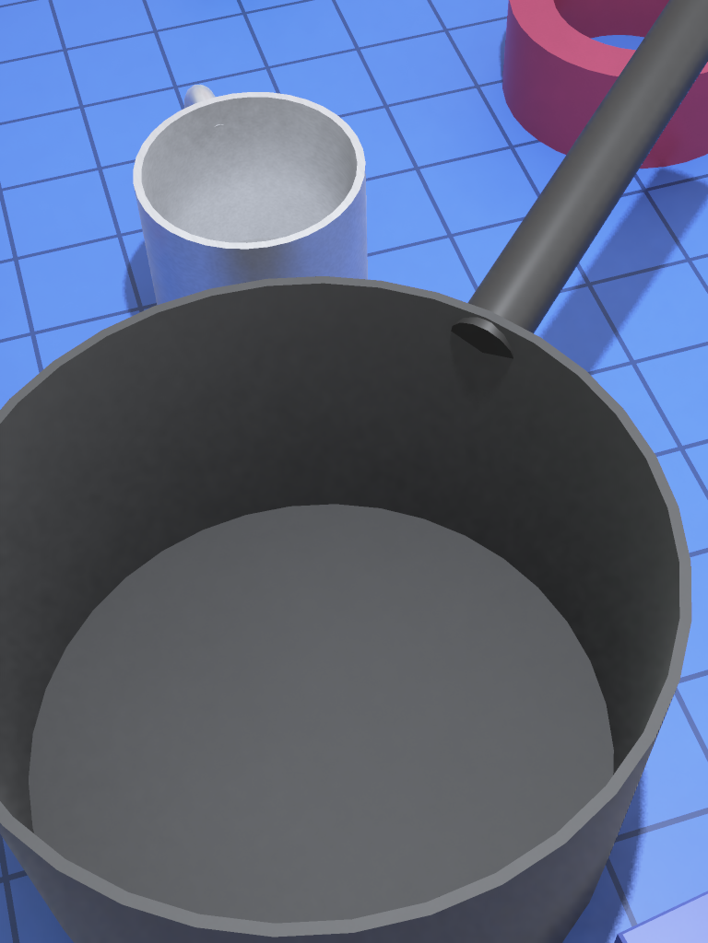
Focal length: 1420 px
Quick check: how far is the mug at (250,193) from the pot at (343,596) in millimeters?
About 182 millimetres apart.
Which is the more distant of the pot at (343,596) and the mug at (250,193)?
The mug, by depth.
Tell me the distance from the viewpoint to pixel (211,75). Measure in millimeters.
It's 667 millimetres away.
